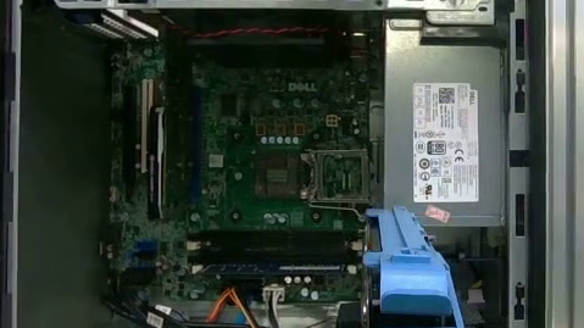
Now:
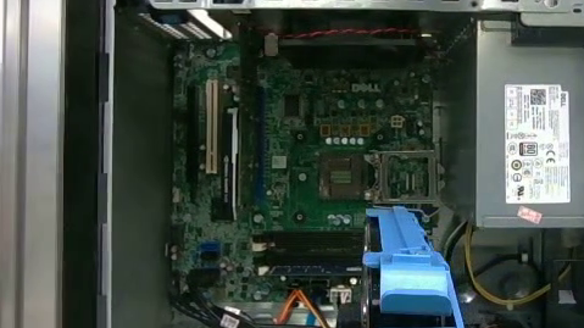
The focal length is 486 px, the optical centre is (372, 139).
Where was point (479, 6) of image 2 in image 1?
[384, 5]
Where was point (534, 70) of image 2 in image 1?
[443, 68]
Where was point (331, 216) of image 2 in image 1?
[267, 215]
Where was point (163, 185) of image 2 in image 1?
[100, 184]
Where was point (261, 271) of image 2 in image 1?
[195, 269]
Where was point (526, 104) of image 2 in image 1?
[434, 102]
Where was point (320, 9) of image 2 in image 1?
[223, 8]
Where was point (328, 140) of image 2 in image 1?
[263, 140]
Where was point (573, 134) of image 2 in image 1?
[482, 133]
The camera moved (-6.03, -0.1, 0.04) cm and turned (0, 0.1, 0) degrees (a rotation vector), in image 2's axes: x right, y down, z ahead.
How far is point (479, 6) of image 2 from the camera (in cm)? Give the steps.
Match in image 1: (384, 5)
Lens distortion: small
Without the rotation = (384, 5) rotated by (0, -0.1, 0) degrees = (383, 5)
Parallax in x = 383 - 479 = -96 px
Pixels from centre = 383 - 372 = 11 px
Depth = (focal length · move right - pixels from centre · move ahead) / parallax = (486 · (-6.03) - 11 · 0.04) / (-96) = (-2930.58 - 0.44) / (-96) = -2931.02 / (-96) = 30.5 cm
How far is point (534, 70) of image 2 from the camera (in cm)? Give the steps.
Match in image 1: (443, 68)
Lens distortion: small
Without the rotation = (443, 68) rotated by (0, -0.1, 0) degrees = (442, 68)
Parallax in x = 442 - 534 = -92 px
Pixels from centre = 442 - 372 = 70 px
Depth = (focal length · move right - pixels from centre · move ahead) / parallax = (486 · (-6.03) - 70 · 0.04) / (-92) = (-2930.58 - 2.8) / (-92) = -2933.38 / (-92) = 31.9 cm
